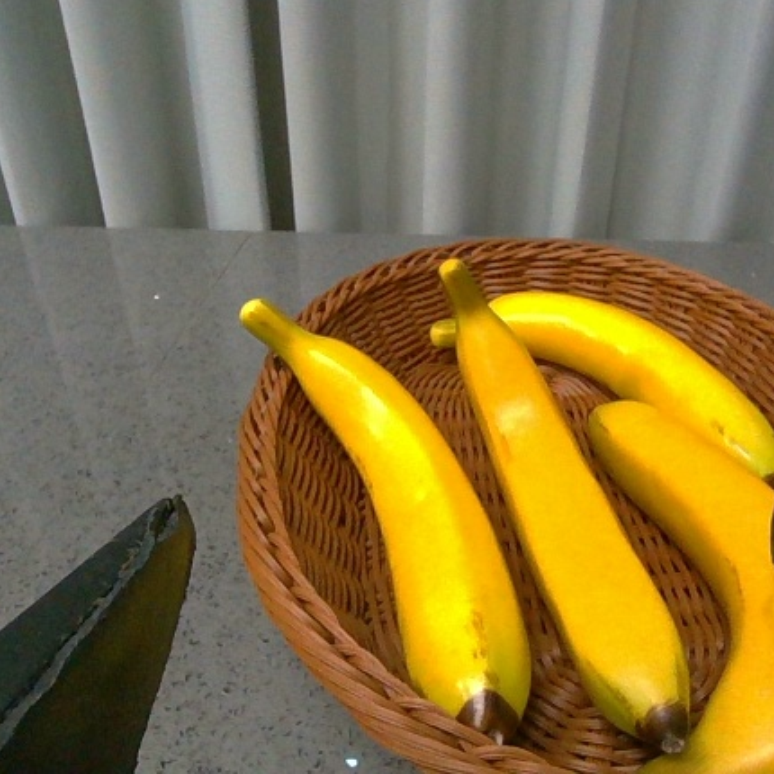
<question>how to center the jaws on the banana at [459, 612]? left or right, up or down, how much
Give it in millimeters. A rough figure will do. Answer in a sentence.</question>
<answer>In the plane at right angles to the fingers, the tool must move to align with the banana at [459, 612] by 9 millimetres to the right and 110 millimetres down.</answer>
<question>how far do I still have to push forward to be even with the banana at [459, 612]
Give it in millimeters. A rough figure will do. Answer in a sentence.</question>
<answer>For the fingertips to be even with the banana at [459, 612], the arm must advance 74 millimetres.</answer>
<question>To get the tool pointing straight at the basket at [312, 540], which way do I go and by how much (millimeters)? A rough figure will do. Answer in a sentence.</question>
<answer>The planar move that aligns the end effector with the basket at [312, 540] is 42 millimetres to the left and 123 millimetres down.</answer>
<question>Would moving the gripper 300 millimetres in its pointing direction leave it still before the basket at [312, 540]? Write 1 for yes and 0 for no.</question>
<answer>0</answer>
